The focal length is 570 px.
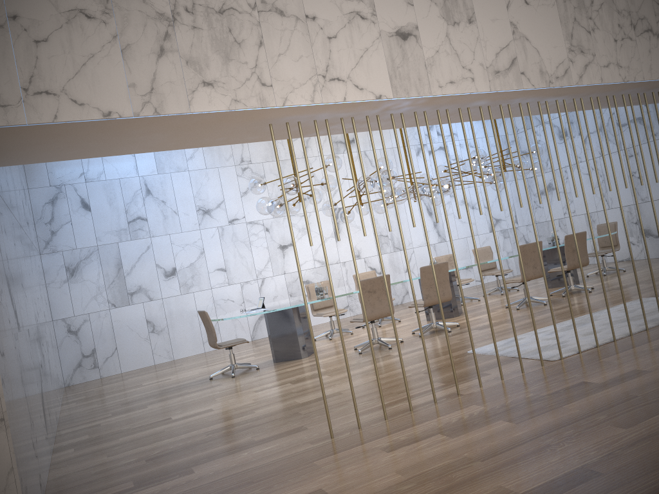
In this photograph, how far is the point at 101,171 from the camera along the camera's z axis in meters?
11.2

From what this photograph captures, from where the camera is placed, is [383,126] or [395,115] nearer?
[395,115]

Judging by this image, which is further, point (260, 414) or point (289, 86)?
point (260, 414)

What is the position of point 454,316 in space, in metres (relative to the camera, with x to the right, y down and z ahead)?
(2.08, 1.17, 9.54)

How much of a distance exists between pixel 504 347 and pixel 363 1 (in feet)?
12.8

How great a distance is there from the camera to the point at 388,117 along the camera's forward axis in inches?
204

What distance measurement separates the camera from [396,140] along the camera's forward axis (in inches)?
191

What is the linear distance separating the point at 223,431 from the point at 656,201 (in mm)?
11030

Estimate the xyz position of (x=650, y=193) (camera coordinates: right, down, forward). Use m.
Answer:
(3.40, -0.57, 6.05)

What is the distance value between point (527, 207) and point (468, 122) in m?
2.83

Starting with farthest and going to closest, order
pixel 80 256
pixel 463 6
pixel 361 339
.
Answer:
pixel 80 256
pixel 361 339
pixel 463 6

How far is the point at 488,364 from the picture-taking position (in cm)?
572

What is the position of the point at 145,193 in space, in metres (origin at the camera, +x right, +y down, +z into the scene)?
(-3.69, -1.07, 11.47)

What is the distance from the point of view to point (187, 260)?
11.7 m

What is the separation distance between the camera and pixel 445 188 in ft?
31.0

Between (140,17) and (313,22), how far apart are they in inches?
49.9

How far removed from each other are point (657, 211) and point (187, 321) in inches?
403

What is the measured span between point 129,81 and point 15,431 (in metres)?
2.30

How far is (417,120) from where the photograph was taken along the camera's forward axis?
4.94m

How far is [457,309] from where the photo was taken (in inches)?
377

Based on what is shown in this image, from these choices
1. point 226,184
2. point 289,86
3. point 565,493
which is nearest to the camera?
point 565,493

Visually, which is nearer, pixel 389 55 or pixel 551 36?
pixel 389 55

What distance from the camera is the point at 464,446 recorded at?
363 centimetres
